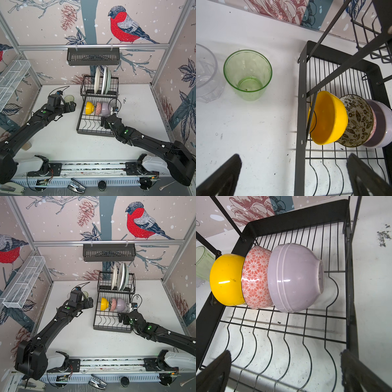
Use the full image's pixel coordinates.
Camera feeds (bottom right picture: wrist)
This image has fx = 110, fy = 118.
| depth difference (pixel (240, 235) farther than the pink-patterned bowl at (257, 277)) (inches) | 5.2 |
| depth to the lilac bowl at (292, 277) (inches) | 5.8 |
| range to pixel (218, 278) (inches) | 7.6 |
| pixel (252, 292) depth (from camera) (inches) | 6.8 |
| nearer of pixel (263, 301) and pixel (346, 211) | pixel (263, 301) |
